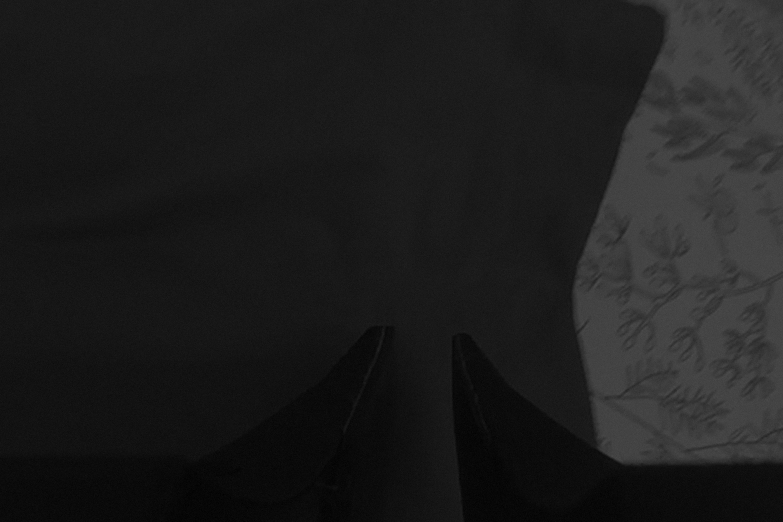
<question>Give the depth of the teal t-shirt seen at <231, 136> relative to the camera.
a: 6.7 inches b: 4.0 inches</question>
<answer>a: 6.7 inches</answer>
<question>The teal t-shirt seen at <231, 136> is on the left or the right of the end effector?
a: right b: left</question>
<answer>b: left</answer>
